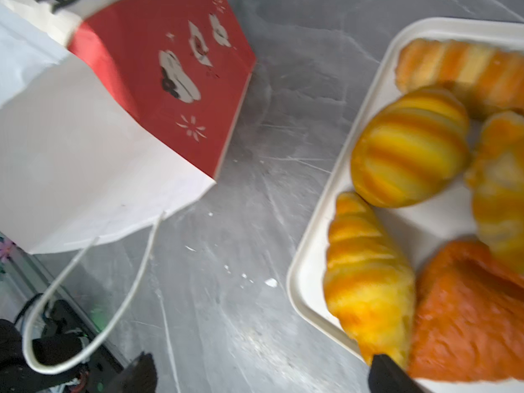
**Question:** If the gripper was sweeping leftward in the camera view to line up with the croissant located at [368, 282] and stopped now, which describes its error, stopped short or overshot?
**Answer:** overshot

**Question:** Say the croissant is blown leftward. Does it drift toward the edge or the middle of the image?
**Answer:** the middle

